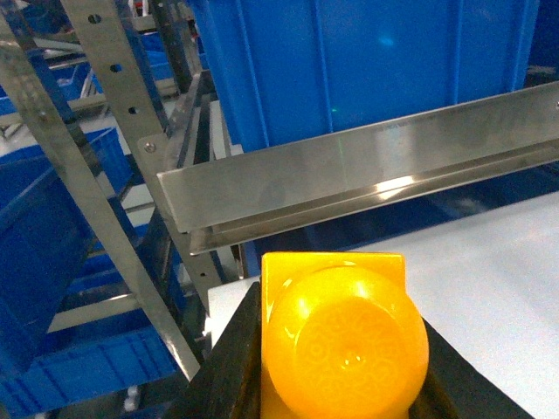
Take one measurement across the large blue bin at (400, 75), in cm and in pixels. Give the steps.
True span: about 32.0 cm
Edge pixels: (213, 75), (524, 75)
Apparent span = 524 - 213 = 311 px
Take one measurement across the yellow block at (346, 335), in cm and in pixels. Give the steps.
True span: about 3.1 cm
Edge pixels: (262, 335), (425, 335)
Apparent span = 425 - 262 = 163 px
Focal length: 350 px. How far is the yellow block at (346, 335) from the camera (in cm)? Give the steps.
Depth = focal length * true span / apparent span = 350 * 3.1 / 163 = 6.7 cm
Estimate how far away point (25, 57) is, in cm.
34.9
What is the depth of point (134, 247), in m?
0.51
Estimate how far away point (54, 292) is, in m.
0.54
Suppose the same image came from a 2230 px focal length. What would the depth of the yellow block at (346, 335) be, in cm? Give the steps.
Depth = focal length * true span / apparent span = 2230 * 3.1 / 163 = 42.4 cm
